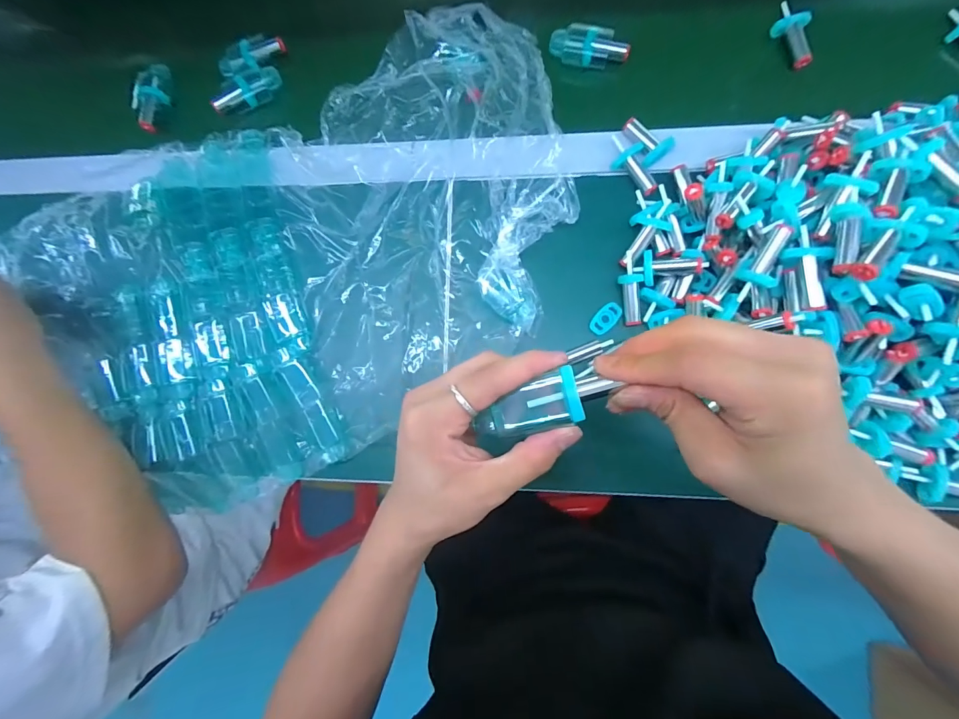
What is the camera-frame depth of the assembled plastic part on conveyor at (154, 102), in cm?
45.2
